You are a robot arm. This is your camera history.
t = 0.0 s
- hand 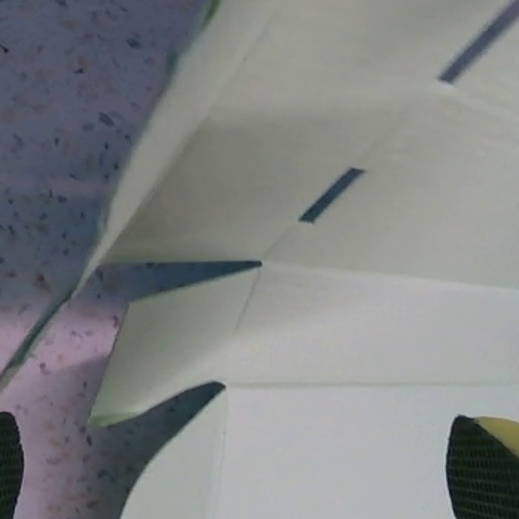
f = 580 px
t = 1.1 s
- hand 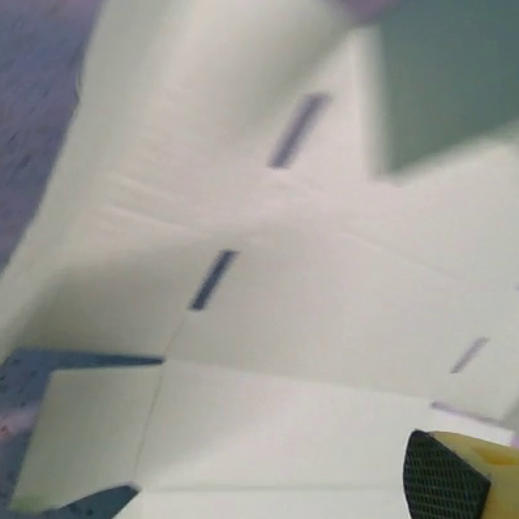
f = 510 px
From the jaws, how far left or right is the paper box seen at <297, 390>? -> Right by 3.8 centimeters.
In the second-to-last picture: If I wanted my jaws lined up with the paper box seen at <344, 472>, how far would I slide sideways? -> Right by 3.7 centimeters.
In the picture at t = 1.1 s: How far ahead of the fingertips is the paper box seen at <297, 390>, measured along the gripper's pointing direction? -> 8.8 centimeters.
